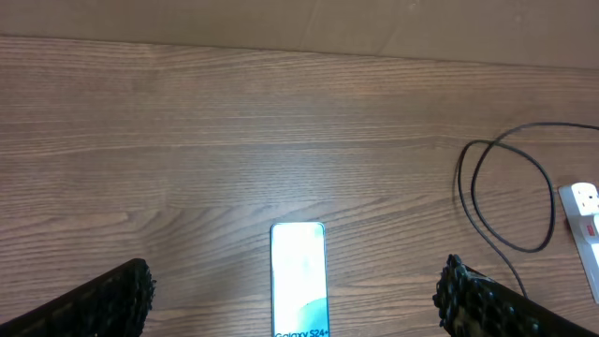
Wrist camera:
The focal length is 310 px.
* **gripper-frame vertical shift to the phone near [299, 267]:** down: 23 centimetres
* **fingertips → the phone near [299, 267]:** 34 centimetres
